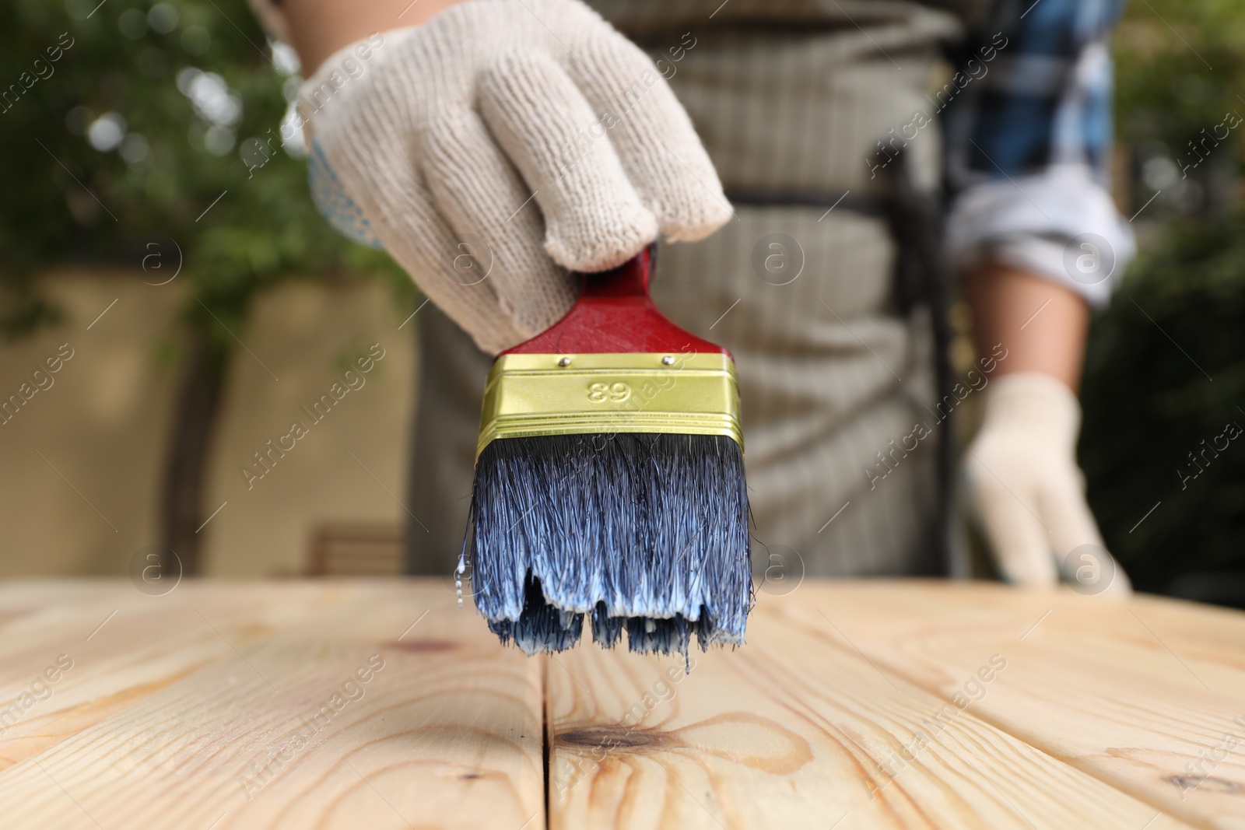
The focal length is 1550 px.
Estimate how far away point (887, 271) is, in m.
0.898
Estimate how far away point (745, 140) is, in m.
0.843
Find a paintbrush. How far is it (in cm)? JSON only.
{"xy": [611, 483], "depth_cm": 47.0}
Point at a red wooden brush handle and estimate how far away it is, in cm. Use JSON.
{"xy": [616, 319], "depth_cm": 49.6}
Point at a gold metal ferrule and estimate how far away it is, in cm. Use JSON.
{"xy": [610, 394], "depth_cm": 46.0}
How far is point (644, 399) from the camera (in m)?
0.458
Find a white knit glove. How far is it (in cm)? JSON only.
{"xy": [1036, 487], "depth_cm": 91.7}
